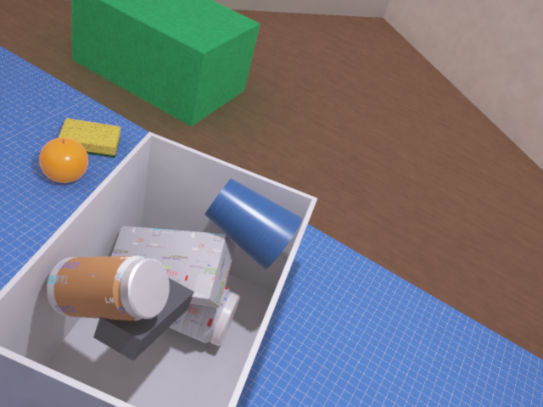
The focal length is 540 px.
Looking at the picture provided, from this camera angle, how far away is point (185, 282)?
69.9 centimetres

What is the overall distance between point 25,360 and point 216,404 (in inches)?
12.37

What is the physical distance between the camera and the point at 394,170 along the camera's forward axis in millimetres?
2781

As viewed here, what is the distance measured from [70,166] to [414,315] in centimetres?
64.7

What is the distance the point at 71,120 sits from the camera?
3.454 feet

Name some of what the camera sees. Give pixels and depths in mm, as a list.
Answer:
- cup (253, 222): 681 mm
- jar (109, 287): 544 mm
- sponge (92, 136): 1033 mm
- box (183, 258): 718 mm

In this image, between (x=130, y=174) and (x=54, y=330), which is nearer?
(x=54, y=330)

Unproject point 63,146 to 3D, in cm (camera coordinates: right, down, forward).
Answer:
(-36.0, -9.9, 92.4)

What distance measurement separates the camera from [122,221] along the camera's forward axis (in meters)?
0.793

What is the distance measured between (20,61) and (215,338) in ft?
2.755

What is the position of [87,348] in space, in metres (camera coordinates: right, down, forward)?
(-0.256, 0.202, 0.745)

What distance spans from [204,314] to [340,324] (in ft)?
0.836

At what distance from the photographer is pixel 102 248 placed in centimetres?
75.3

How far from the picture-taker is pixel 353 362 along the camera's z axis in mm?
838

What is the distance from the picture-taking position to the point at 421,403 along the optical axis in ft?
2.674

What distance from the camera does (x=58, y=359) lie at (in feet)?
2.372
